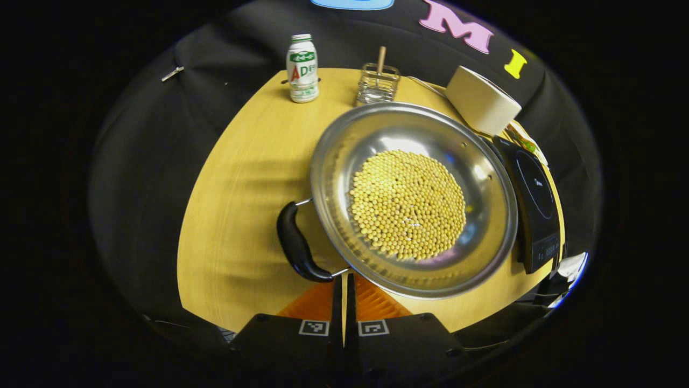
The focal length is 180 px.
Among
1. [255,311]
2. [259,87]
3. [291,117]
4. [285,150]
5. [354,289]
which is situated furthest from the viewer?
[259,87]

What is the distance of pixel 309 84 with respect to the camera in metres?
0.273

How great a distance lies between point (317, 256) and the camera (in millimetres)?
187

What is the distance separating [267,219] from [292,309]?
143 millimetres

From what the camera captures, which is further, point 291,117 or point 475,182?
point 291,117

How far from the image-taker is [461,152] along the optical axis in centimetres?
23.6

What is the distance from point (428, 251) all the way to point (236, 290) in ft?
0.789

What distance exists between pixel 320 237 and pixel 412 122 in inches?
8.86

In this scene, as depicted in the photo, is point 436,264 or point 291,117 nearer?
point 436,264

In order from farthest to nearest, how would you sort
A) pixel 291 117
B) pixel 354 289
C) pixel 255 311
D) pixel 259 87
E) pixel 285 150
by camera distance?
pixel 259 87
pixel 291 117
pixel 285 150
pixel 255 311
pixel 354 289

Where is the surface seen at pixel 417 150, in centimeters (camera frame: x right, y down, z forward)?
(11.0, -8.5, 25.0)

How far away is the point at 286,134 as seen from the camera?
271 mm

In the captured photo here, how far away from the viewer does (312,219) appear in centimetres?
20.6

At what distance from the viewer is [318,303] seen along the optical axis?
0.091 m

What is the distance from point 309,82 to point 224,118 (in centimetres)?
51.2

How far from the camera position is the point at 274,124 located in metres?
0.279

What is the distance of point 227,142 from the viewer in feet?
0.813

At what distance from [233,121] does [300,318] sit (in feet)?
1.279

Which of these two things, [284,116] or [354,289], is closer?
[354,289]

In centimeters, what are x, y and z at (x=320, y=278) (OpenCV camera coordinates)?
(-2.1, 6.9, 11.8)

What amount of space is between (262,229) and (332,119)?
252mm

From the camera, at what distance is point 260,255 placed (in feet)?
0.584

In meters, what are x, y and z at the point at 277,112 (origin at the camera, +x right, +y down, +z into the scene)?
(-0.144, -0.198, 0.297)
